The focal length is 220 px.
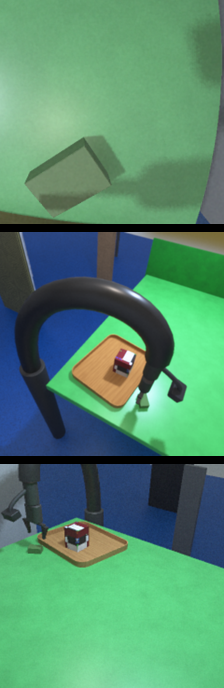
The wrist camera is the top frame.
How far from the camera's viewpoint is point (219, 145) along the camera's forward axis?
60.3 cm

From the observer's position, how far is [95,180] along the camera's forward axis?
0.13m

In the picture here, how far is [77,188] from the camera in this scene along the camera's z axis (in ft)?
0.43

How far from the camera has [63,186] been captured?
128 millimetres

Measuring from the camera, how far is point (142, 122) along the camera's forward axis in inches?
5.98

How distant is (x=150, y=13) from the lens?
0.465ft

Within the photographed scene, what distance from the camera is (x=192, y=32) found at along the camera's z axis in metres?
0.15

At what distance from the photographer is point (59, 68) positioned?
5.41 inches

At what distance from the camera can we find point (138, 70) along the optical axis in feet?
0.48

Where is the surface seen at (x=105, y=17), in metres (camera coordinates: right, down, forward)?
(-0.002, -0.062, 0.137)
